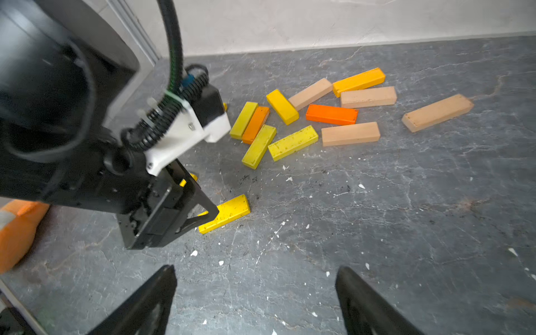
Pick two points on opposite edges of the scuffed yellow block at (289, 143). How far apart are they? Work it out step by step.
Real size ~ 9.0 cm
Opposite edges: (270, 153), (315, 132)
Size in pixels = sqrt((315 - 270)**2 + (153 - 132)**2) = 50 px
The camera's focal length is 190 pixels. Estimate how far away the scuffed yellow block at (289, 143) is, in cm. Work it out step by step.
Depth = focal length * real size / size in pixels = 190 * 9.0 / 50 = 34.2 cm
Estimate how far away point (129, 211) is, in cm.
16.4
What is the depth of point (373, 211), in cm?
26.9
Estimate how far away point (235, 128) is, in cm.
40.0
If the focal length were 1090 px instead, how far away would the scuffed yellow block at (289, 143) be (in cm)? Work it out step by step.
Depth = focal length * real size / size in pixels = 1090 * 9.0 / 50 = 196.2 cm
